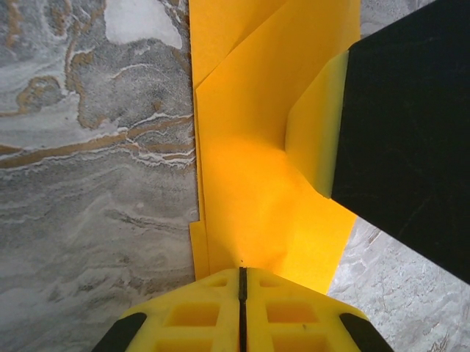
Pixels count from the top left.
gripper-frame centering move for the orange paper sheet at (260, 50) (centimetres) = 1 to the right, then 7 up
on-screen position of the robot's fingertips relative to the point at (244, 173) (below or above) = below
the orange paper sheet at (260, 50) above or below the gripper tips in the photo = above
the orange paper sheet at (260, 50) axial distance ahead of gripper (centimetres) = 4
